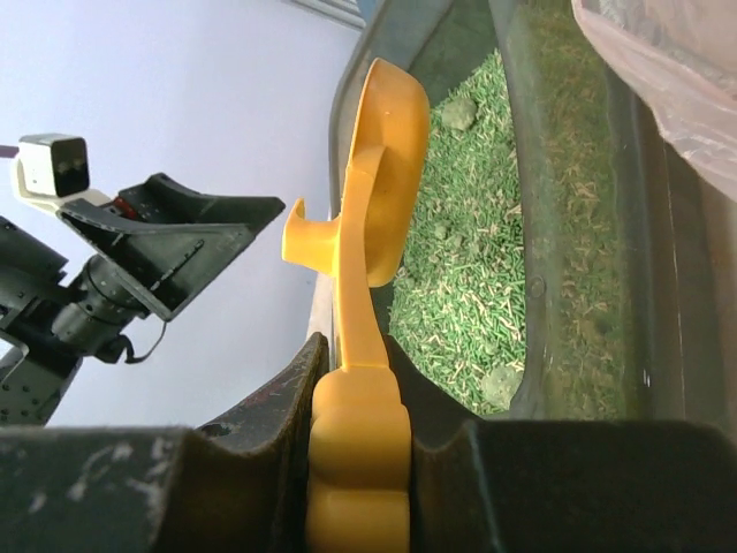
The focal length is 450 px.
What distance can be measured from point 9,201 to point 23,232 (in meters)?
0.418

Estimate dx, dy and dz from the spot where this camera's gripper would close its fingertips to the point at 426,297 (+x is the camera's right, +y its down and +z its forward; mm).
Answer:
(47, -7, 184)

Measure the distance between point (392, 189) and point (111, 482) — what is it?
6.09 inches

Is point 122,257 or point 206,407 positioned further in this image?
point 206,407

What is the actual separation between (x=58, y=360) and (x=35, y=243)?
0.320ft

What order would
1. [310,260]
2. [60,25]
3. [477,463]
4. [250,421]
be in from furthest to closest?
[60,25], [310,260], [250,421], [477,463]

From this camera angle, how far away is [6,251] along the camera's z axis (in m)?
0.342

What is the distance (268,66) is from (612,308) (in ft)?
2.714

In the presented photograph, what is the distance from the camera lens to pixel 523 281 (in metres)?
0.225

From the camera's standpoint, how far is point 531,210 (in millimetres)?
148

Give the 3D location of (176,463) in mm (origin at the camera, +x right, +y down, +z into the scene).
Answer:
(-14, 13, 33)

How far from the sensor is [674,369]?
0.417ft

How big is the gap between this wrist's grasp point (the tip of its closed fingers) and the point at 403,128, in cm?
8.5

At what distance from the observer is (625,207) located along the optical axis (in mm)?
140

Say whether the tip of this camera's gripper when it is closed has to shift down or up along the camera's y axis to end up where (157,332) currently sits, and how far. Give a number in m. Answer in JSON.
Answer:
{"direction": "down", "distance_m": 0.066}

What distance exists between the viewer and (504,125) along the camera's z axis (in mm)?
314

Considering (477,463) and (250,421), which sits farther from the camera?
(250,421)

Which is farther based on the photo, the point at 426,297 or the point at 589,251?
the point at 426,297

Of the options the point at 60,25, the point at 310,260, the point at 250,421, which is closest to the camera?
the point at 250,421

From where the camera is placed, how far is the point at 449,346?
0.290 metres

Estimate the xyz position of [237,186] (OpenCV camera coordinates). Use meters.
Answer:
(-0.230, -0.166, 0.792)

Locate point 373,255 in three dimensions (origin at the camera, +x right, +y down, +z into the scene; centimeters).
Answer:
(0.2, -1.0, 18.0)

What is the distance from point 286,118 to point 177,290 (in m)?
0.588

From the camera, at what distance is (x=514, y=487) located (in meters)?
0.032

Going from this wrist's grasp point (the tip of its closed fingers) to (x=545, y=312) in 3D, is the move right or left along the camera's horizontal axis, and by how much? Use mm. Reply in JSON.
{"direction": "right", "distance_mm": 58}

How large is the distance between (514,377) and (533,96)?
5.39 inches

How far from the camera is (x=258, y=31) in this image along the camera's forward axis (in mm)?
807
